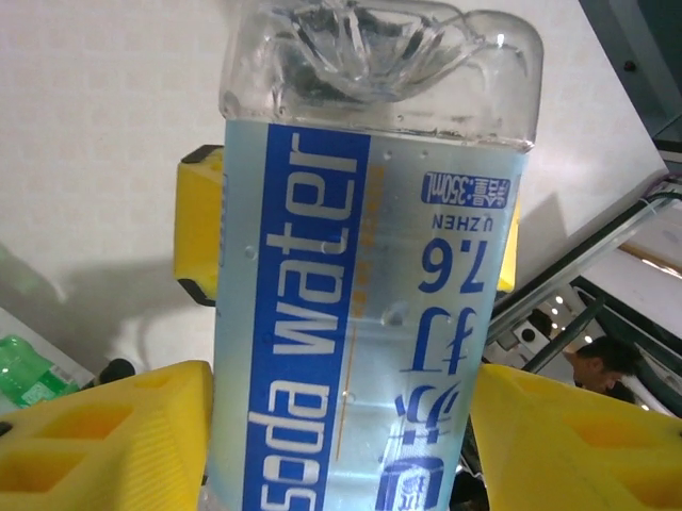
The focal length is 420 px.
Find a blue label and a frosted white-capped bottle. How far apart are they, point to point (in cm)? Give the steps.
Blue label: pixel (315, 167), depth ≈ 6.5 cm
Frosted white-capped bottle: pixel (382, 116), depth ≈ 6.4 cm
Offset in the image plane ≈ 1.3 cm
Depth offset = 6.5 - 6.4 = 0.1 cm
Total distance = √(offset in the image plane² + depth offset²) = √(1.3² + 0.1²) = 1.3 cm
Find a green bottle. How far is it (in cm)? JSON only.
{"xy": [32, 380], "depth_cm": 52.8}
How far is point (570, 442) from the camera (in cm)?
6.2
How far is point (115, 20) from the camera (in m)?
0.559
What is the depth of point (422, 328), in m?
0.071
